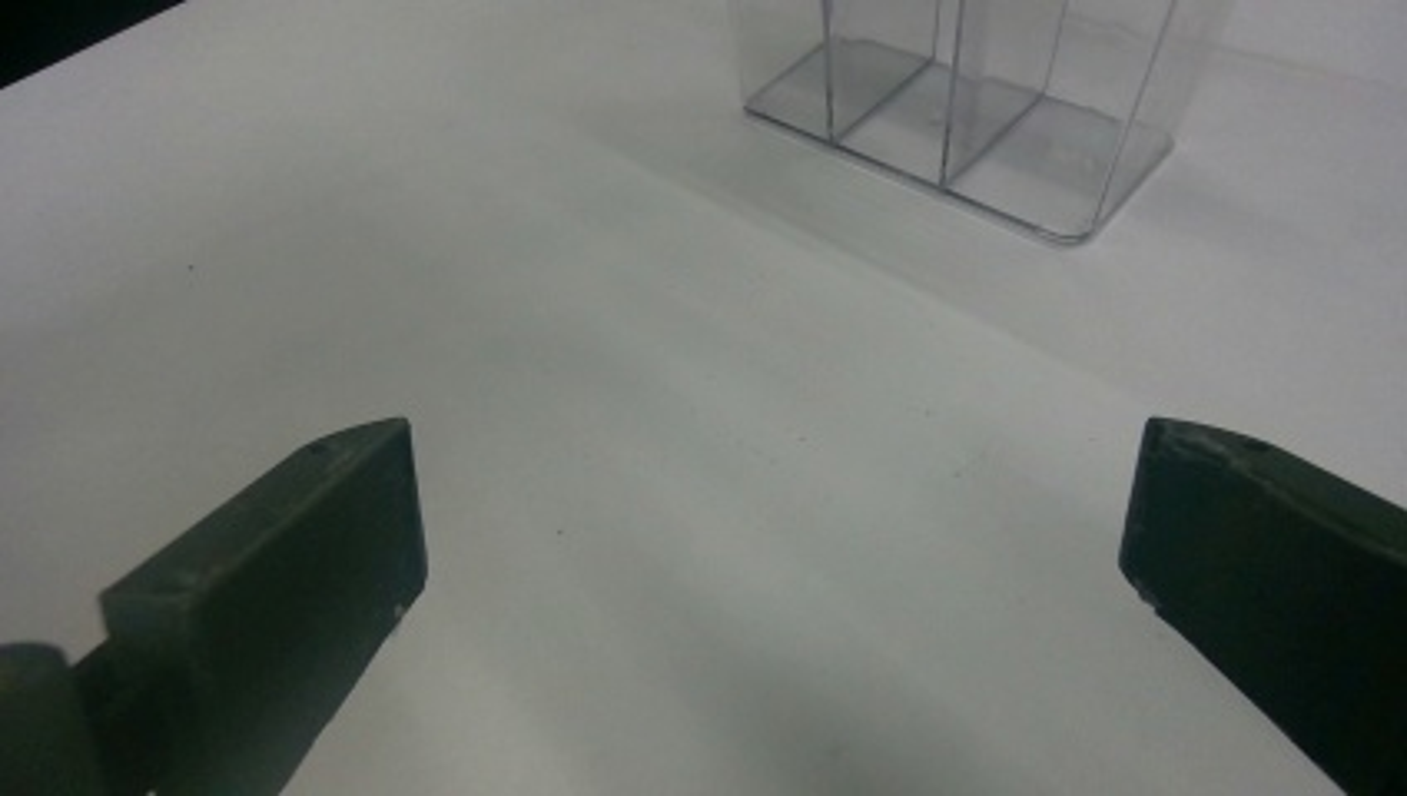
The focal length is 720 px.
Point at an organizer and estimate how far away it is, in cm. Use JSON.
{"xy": [1010, 97], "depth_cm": 18.8}
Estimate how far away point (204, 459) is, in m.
0.20
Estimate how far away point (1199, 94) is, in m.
0.22
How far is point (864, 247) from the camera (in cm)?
20.9
